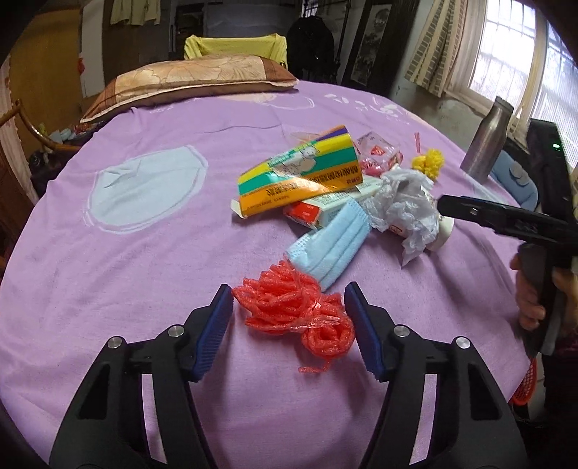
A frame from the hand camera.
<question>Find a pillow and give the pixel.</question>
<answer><191, 77></answer>
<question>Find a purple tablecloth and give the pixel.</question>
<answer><144, 274></answer>
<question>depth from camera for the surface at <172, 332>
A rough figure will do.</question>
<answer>7 cm</answer>
